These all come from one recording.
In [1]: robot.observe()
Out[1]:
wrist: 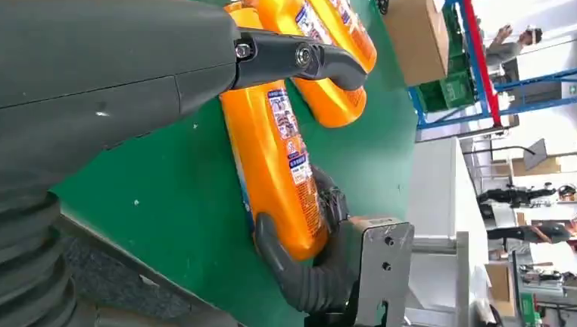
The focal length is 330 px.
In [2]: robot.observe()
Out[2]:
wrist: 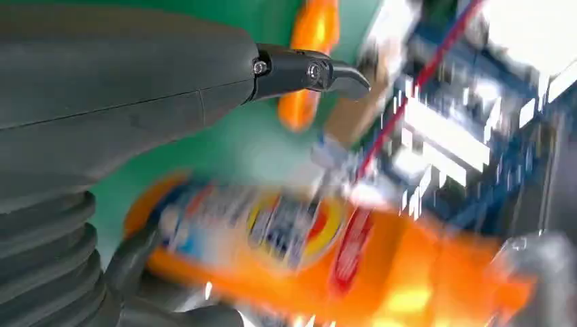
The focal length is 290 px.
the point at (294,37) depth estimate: 19 inches
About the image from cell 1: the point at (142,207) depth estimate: 10 inches
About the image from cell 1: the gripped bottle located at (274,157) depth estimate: 12 inches
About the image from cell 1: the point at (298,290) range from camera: 12 inches
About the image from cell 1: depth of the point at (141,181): 11 inches
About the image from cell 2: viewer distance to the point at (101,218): 16 inches
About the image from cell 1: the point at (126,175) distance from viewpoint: 10 inches
